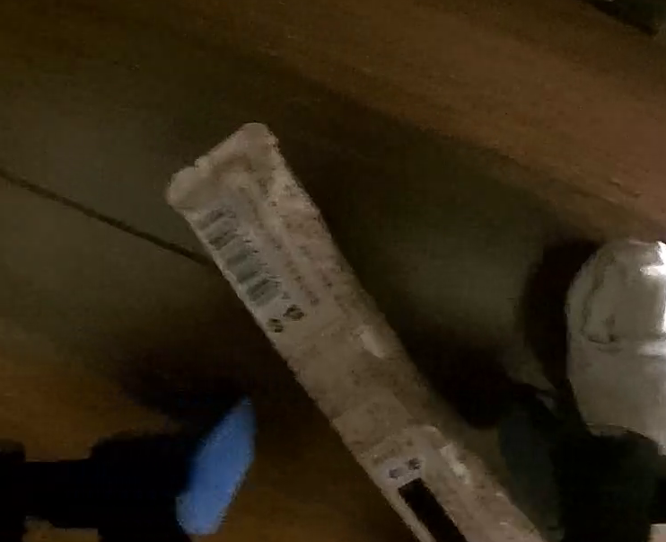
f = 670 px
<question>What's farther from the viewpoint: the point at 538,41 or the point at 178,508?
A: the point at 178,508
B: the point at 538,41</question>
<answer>B</answer>
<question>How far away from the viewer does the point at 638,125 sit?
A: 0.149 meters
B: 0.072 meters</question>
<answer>A</answer>
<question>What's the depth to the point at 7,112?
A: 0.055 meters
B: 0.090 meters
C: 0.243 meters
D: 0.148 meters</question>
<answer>D</answer>
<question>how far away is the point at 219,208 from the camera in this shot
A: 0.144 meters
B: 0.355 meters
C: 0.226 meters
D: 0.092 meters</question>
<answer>A</answer>
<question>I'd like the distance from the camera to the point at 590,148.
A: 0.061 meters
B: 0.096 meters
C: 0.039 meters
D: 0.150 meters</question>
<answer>D</answer>
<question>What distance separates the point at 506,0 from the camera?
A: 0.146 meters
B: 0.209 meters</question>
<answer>A</answer>
